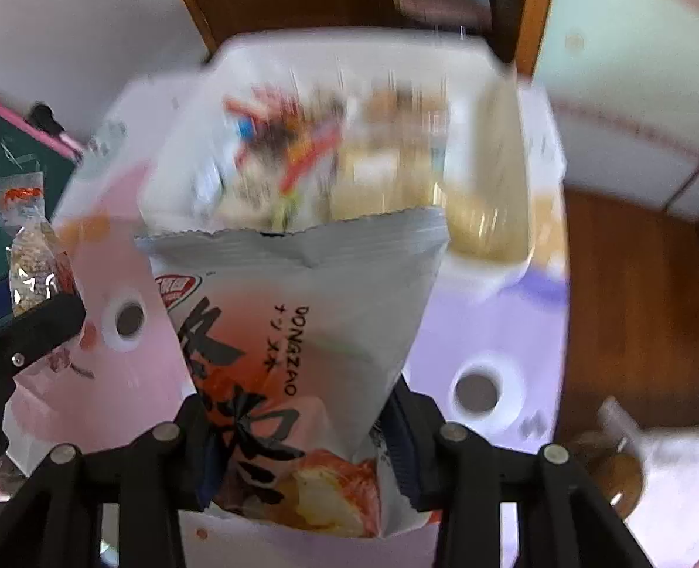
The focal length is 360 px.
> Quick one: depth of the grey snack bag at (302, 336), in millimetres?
Maybe 78 mm.
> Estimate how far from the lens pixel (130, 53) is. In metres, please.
It's roughly 0.941 m from the lens.
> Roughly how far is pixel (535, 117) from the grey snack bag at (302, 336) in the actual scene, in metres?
Approximately 0.428 m.
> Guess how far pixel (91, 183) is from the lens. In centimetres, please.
Maybe 40.8 cm.
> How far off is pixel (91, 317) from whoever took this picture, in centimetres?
The depth is 33.5 cm.
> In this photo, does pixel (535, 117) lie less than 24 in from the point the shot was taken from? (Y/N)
Y
